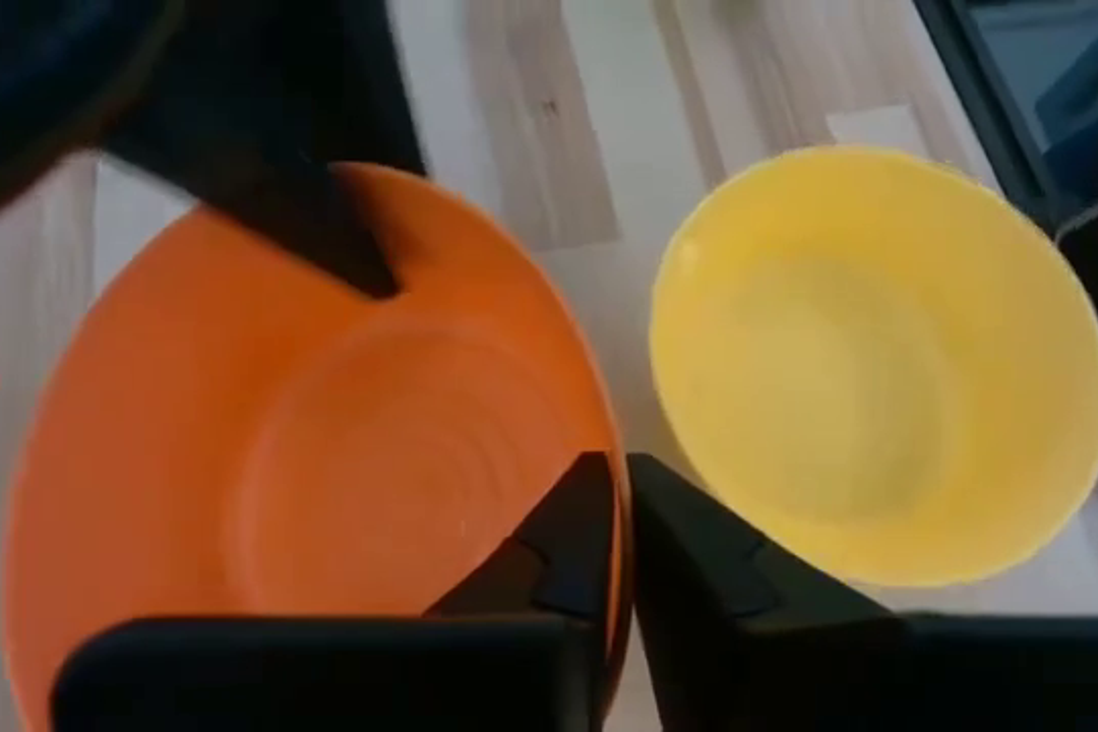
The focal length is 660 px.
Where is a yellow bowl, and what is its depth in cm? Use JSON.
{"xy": [877, 348], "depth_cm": 20.9}
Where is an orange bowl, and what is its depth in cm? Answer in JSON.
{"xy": [299, 446], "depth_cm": 14.0}
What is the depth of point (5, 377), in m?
0.21
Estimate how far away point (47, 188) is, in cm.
22.9
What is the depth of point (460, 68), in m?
0.25
